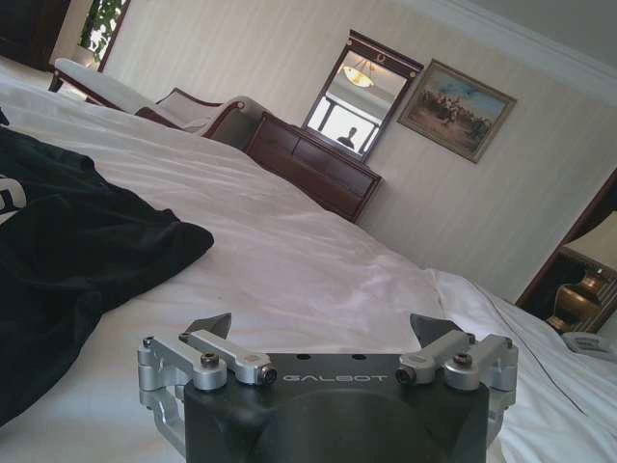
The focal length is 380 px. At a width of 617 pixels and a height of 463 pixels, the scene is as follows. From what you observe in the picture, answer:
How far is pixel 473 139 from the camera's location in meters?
3.286

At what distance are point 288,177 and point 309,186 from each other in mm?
201

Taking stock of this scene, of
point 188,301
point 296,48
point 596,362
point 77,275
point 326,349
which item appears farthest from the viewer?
point 296,48

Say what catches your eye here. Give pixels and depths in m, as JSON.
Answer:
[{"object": "shirt", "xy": [67, 232], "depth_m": 0.411}]

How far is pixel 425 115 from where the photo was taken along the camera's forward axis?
336.2cm

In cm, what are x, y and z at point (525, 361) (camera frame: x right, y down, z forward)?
(42.3, 24.1, 71.2)

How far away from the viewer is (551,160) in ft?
10.345

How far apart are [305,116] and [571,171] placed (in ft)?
7.753

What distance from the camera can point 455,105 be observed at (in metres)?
3.293

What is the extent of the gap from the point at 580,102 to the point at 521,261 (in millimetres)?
1389

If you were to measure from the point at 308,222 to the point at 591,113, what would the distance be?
3183mm

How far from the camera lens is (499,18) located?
3092 millimetres

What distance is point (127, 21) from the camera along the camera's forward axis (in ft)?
13.131

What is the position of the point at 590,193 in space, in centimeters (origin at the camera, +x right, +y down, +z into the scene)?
(238.4, -34.3, 310.5)

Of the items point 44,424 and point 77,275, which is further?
point 77,275

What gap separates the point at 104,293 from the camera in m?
0.354

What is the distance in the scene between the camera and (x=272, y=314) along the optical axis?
1.678 ft

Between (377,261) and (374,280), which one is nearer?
(374,280)
